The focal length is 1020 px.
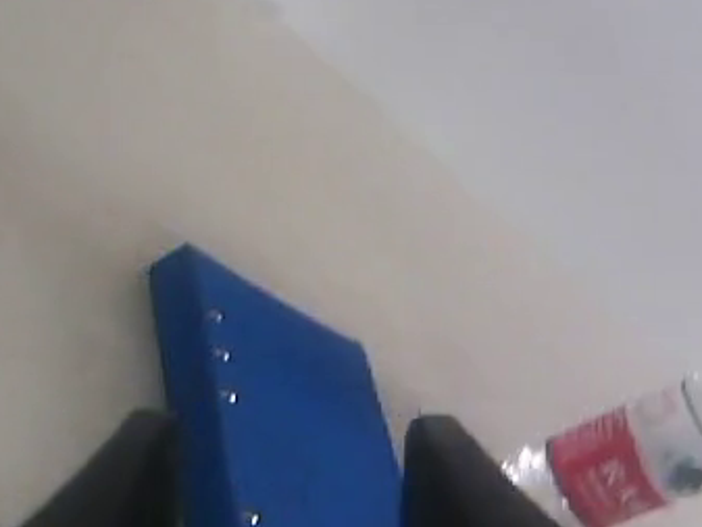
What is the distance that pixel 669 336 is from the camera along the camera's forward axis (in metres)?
1.036

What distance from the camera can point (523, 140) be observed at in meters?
0.840

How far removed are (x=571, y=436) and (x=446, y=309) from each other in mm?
130

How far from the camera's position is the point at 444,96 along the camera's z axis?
79.7 centimetres

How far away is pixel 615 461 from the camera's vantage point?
0.578 meters

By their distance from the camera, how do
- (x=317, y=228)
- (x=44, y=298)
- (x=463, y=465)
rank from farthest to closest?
(x=317, y=228), (x=44, y=298), (x=463, y=465)

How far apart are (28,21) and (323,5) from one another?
0.291 metres

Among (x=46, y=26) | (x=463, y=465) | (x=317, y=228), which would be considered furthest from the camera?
(x=317, y=228)

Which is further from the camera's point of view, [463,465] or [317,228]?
[317,228]

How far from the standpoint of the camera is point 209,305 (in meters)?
0.415

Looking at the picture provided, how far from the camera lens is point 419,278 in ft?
2.234

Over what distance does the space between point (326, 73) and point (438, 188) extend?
0.436 feet

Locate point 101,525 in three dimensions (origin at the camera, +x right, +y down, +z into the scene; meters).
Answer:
(-0.021, 0.022, 0.085)

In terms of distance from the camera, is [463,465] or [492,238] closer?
[463,465]

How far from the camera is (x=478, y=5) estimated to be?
0.737 m

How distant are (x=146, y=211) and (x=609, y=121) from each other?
1.584 feet

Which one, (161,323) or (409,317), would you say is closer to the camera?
(161,323)

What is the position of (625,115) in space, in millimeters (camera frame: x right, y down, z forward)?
(219, -118, 829)

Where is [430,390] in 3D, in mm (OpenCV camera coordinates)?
(46, 75, 603)

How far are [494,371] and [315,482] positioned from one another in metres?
0.307

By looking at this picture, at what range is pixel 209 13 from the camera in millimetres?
635

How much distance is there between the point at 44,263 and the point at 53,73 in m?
0.115

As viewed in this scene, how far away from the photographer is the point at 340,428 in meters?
0.451
